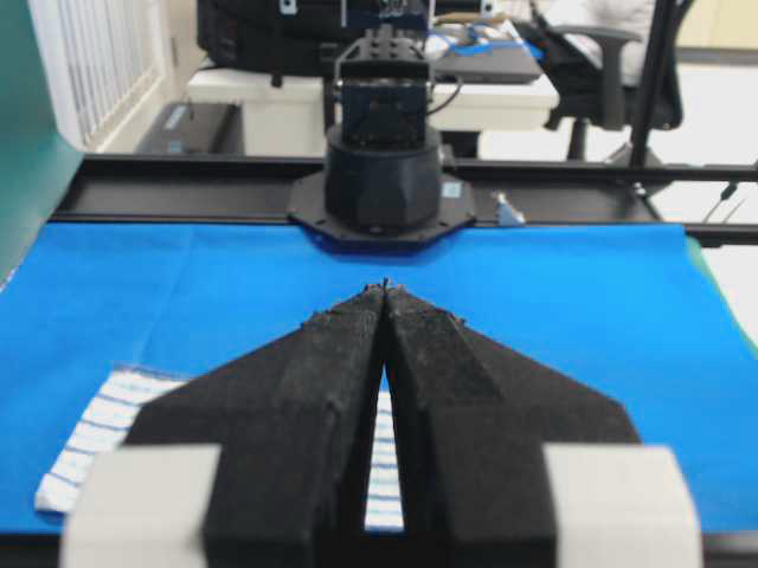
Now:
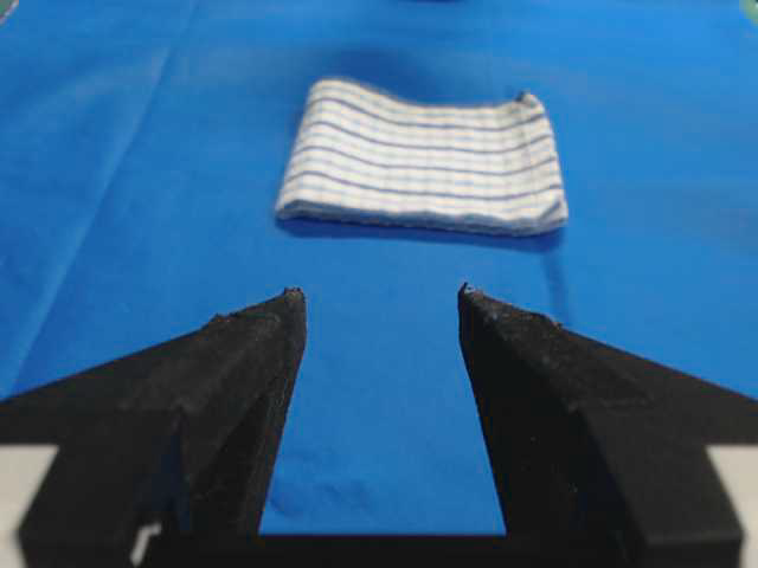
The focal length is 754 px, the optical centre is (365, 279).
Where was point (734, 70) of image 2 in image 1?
[689, 333]
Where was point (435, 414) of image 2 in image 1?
out of view
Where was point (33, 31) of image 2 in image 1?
[22, 329]
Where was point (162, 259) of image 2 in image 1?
out of view
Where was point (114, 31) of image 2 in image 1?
[100, 326]
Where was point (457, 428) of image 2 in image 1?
out of view
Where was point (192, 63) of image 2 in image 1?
[173, 358]
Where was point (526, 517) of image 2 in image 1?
on the gripper
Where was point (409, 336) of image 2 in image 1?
out of view
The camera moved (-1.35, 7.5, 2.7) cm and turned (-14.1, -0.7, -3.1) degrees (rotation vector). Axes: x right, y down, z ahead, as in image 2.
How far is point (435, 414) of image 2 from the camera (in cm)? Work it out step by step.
In image 1: out of view, so can't triangulate
Estimated depth ≈ 37.1 cm
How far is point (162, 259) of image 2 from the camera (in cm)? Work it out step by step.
In image 1: out of view, so can't triangulate
Estimated depth ≈ 44.3 cm
